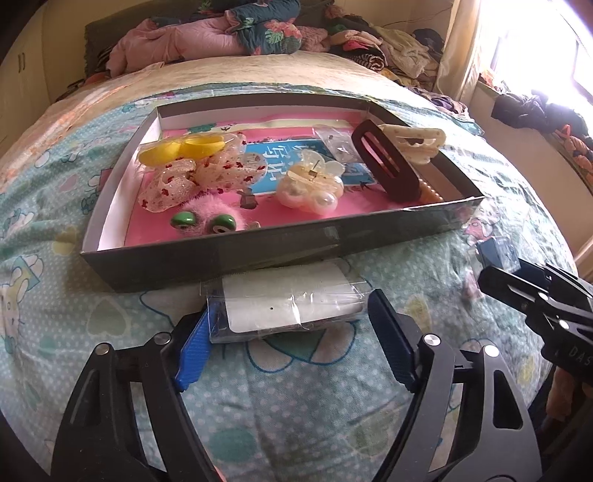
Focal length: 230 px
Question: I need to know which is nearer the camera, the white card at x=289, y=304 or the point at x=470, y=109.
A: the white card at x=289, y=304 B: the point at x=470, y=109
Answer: A

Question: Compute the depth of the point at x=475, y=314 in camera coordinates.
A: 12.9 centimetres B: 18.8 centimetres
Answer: A

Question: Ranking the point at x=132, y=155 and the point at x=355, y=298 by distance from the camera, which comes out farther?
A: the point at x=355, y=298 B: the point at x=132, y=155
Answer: B

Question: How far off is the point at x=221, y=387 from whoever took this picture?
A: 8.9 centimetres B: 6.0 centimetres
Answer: A

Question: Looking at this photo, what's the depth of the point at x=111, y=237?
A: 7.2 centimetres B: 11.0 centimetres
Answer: B

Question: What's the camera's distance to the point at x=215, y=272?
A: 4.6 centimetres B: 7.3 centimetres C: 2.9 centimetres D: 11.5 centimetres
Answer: D

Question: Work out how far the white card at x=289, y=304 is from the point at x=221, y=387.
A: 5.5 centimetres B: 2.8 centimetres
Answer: A

